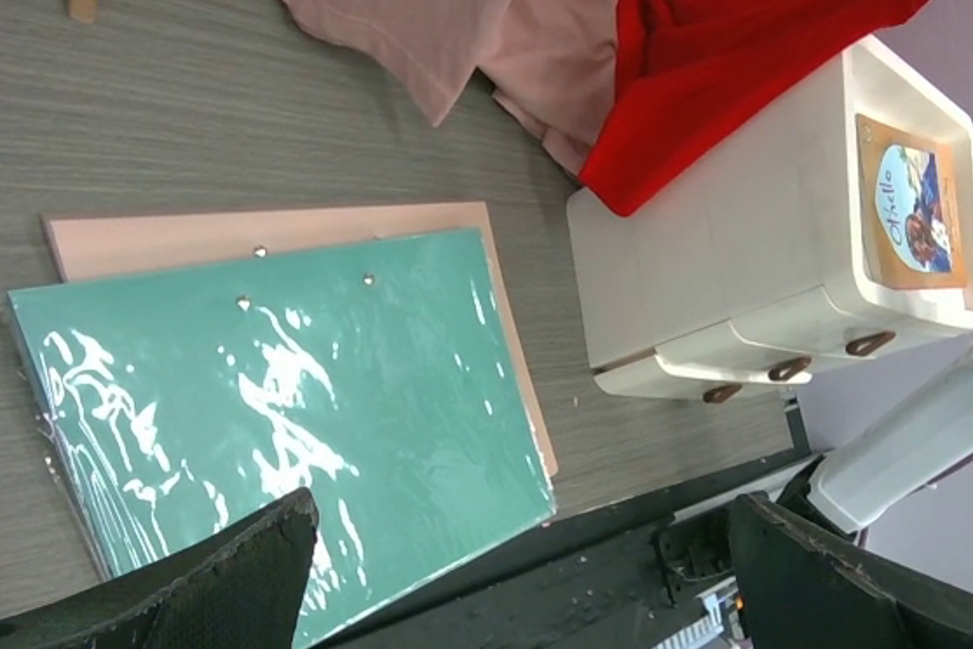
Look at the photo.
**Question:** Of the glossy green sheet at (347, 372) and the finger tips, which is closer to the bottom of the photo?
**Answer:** The finger tips

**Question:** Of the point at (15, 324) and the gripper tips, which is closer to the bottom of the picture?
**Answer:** The gripper tips

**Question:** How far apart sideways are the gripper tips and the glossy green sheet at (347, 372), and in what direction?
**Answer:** Left: 0.125 meters

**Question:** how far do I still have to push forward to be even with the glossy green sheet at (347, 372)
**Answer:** Around 0.231 meters

